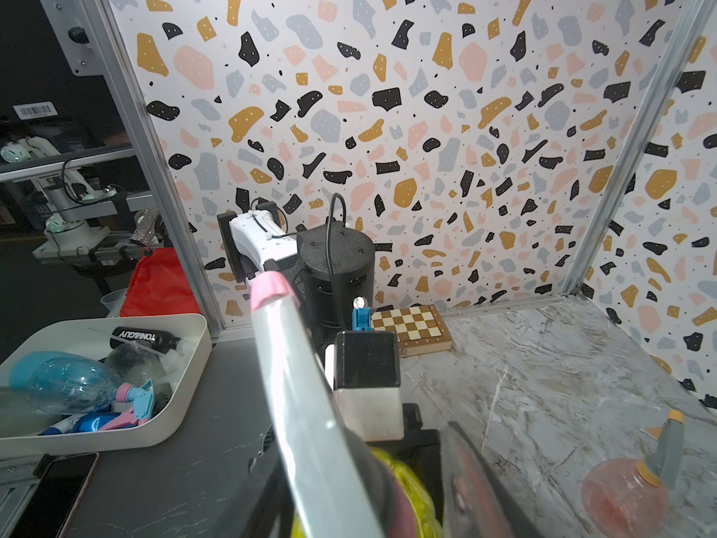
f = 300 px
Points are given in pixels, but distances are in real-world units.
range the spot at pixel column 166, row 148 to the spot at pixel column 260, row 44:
241 mm
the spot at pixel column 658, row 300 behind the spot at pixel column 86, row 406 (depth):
121 mm
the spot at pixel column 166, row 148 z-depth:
563 mm
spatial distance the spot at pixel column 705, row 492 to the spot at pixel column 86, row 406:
1046 mm
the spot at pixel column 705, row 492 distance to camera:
468 mm
